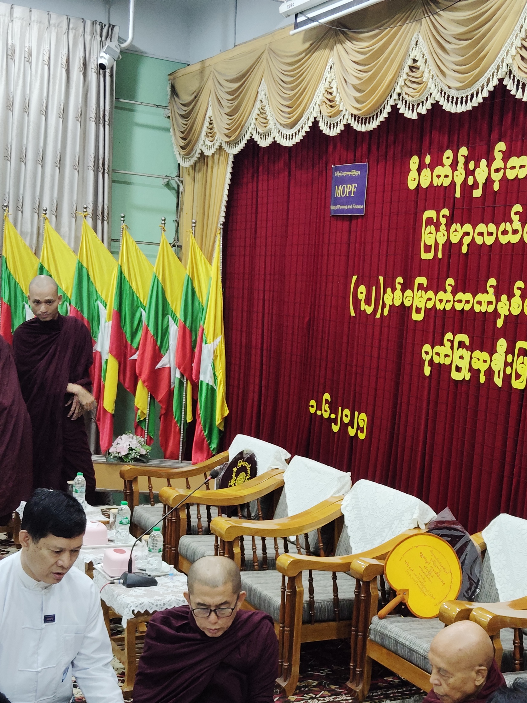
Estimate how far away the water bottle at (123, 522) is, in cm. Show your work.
Endpoints: (126, 501), (122, 544)
Actual size ≈ 20.1 cm
Size in pixels = √((126 - 122)² + (544 - 501)²) = 43 px
Focal length ≈ 1040 px
Distance from the camera = focal length · actual size / size in pixels = 1040 · 20.1 / 43 = 486.1 cm
